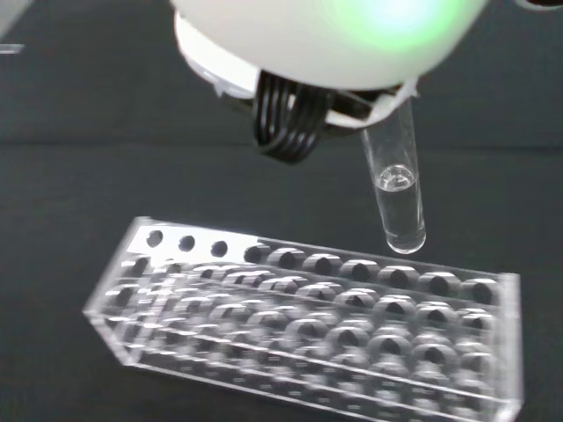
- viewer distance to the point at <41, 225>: 49.1 centimeters.
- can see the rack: Yes.
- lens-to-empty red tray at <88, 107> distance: Empty red tray not found.
